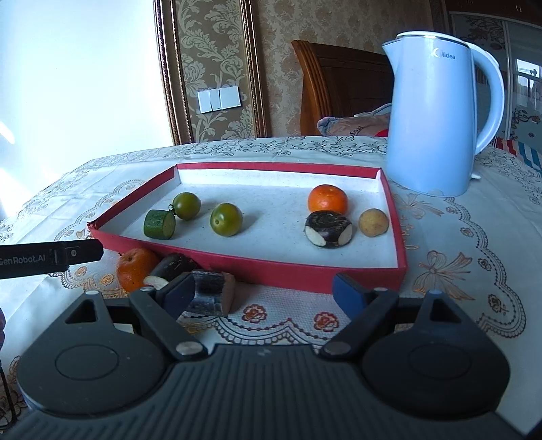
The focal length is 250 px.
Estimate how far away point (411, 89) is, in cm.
27.1
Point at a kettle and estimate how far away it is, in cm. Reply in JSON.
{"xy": [433, 143], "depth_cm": 27.5}
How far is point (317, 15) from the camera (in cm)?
103.1
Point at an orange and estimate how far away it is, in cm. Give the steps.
Location: (324, 197)
Edges: (308, 197), (347, 200)
Apparent size = sqrt((347 - 308)^2 + (200 - 197)^2) = 39 px
True size: about 4.2 cm
Distance from the camera = focal length * true size / apparent size = 250 * 4.2 / 39 = 26.9 cm
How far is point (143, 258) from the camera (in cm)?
19.7
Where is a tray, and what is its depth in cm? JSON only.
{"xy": [271, 251], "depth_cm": 23.6}
